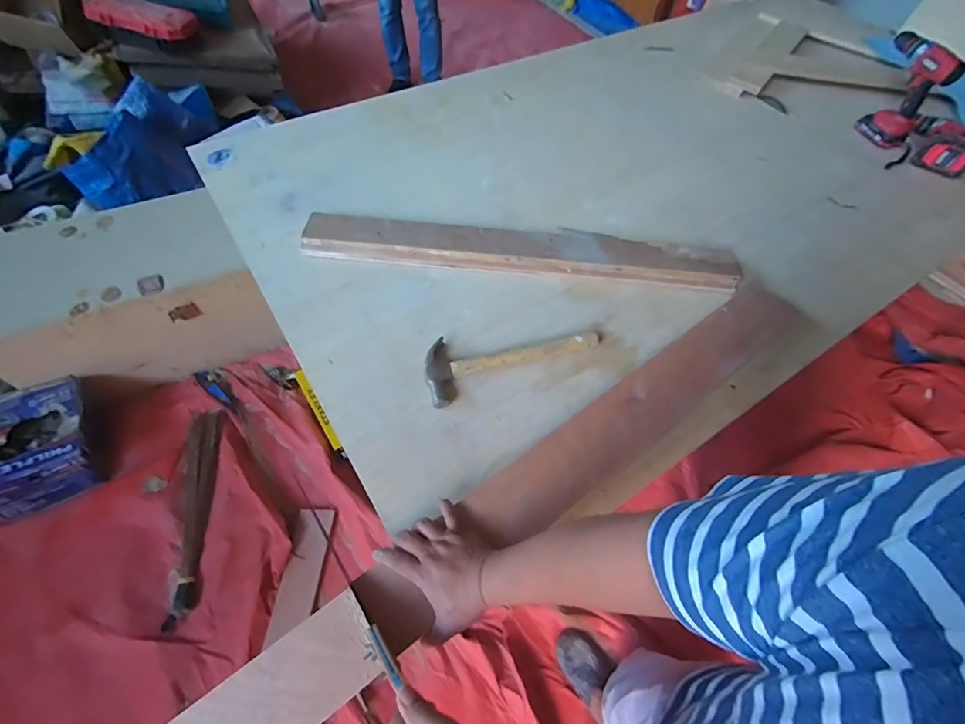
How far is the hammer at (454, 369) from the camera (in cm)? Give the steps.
Opposite edges: (431, 400), (602, 332)
Real span across the view ~ 32.5 cm
Span in pixels = sqrt((602 - 431)**2 + (400 - 332)**2) = 184 px
Focal length ~ 440 px
Distance = focal length * real span / span in pixels = 440 * 32.5 / 184 = 77.7 cm
